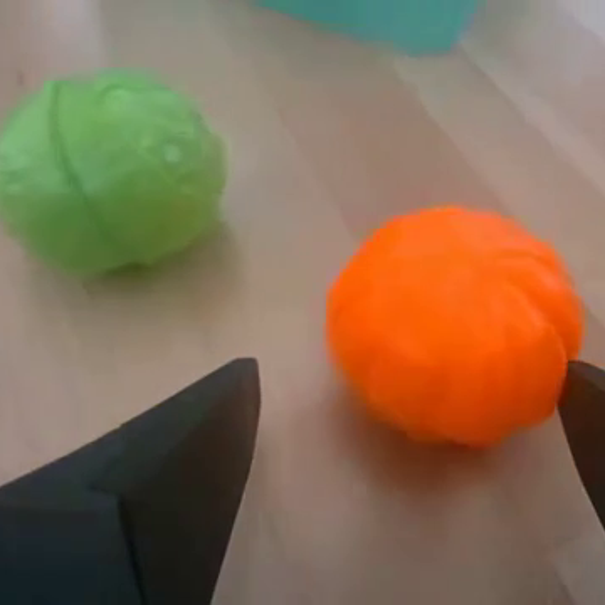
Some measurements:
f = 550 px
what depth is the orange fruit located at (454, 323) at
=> Approximately 98 millimeters.
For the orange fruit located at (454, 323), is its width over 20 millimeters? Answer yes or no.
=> Yes.
